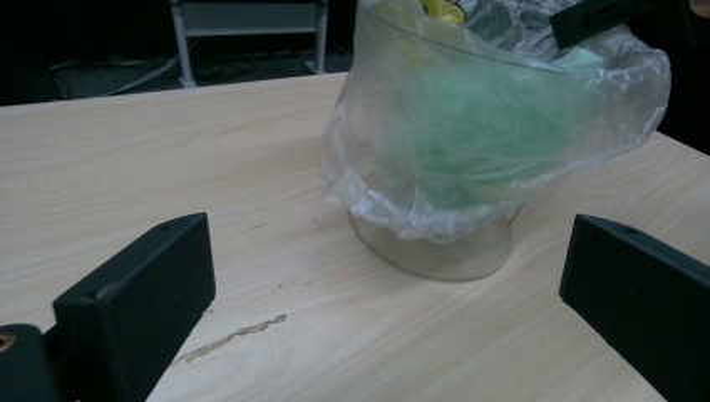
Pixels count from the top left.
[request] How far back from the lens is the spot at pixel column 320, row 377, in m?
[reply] The depth is 0.20 m.
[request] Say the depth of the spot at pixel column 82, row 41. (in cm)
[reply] I'd say 187 cm.
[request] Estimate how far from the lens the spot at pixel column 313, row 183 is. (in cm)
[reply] Roughly 33 cm from the viewpoint.
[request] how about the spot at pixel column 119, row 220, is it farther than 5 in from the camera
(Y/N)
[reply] Y
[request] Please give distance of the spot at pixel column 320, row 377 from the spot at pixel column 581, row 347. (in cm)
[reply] Just about 17 cm.
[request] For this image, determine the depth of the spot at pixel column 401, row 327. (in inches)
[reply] About 9 in.
